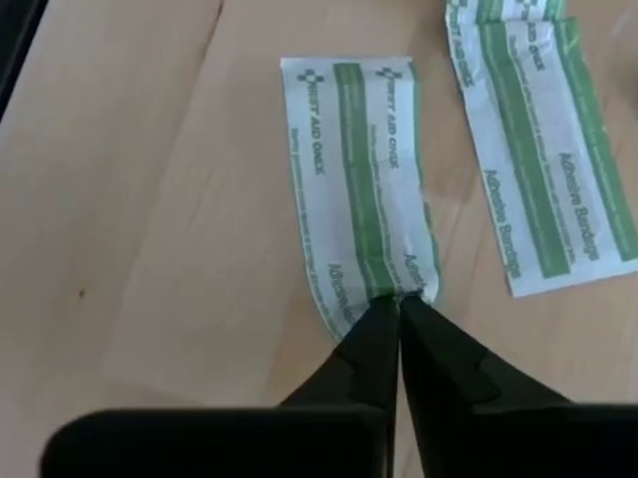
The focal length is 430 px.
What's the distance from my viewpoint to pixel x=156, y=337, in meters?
0.097 meters from the camera.
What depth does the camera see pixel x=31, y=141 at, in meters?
0.101 meters from the camera.
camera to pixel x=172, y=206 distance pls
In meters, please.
0.097 meters.
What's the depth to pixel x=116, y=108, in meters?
Estimated at 0.099 meters.
